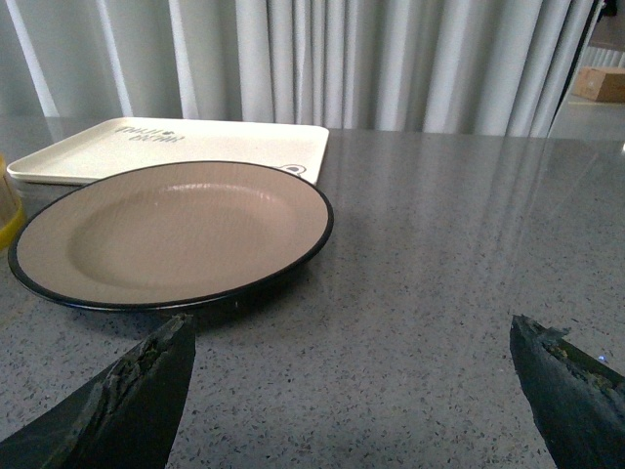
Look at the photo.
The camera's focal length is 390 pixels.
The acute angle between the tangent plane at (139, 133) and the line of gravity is 88°.
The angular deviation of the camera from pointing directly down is 60°.
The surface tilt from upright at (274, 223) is 57°.
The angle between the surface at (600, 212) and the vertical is 90°.
